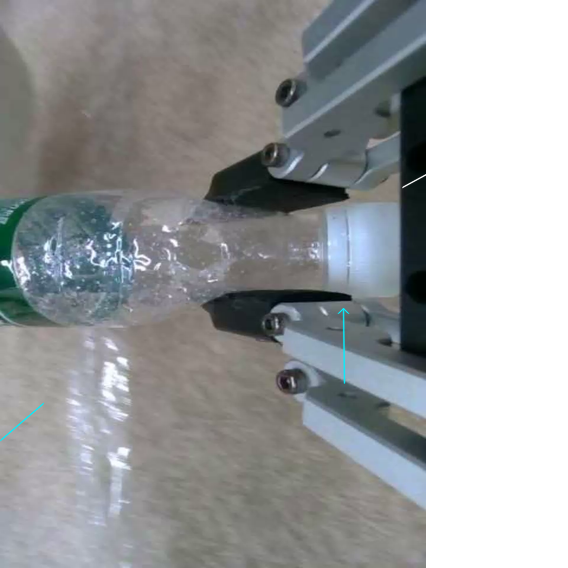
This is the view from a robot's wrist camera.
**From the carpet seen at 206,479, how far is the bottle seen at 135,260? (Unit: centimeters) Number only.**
16.9

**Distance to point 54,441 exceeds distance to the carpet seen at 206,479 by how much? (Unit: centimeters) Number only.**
6.1

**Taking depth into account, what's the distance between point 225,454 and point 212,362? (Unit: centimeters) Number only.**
6.0

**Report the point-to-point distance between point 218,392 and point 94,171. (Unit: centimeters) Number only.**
23.4

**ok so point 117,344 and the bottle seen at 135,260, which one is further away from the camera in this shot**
point 117,344

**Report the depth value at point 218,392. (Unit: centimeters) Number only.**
20.2

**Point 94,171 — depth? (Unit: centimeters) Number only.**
29.7

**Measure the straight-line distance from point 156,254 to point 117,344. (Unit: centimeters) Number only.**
16.1

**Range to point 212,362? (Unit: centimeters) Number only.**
20.8

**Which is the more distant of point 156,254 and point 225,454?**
point 225,454

